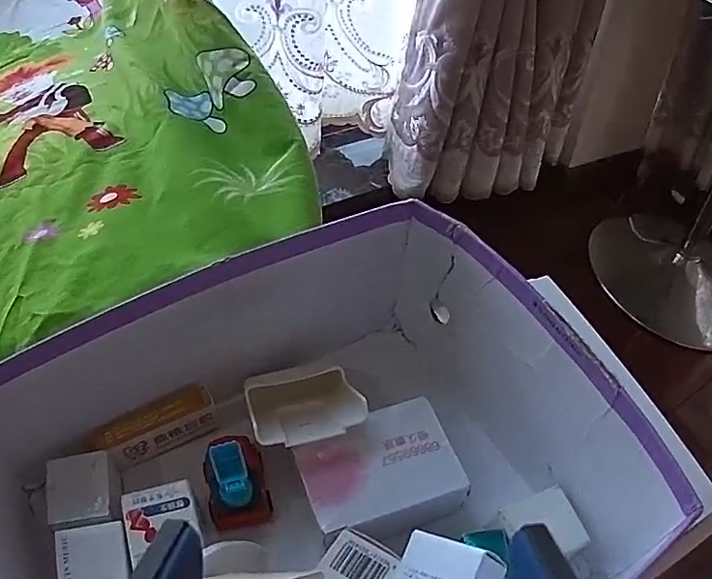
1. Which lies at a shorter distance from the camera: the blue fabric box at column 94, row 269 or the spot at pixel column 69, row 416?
not visible
2. Compute the norm of the vector from the purple box at column 619, row 402 to the spot at pixel column 200, row 488. Report lengths in centimeters.
24.6 centimeters
3. Where along the depth axis is the spot at pixel column 602, row 454, counting from the camera? Report lengths in centimeters.
28.4 centimeters
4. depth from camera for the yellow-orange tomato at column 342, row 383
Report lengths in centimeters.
not found
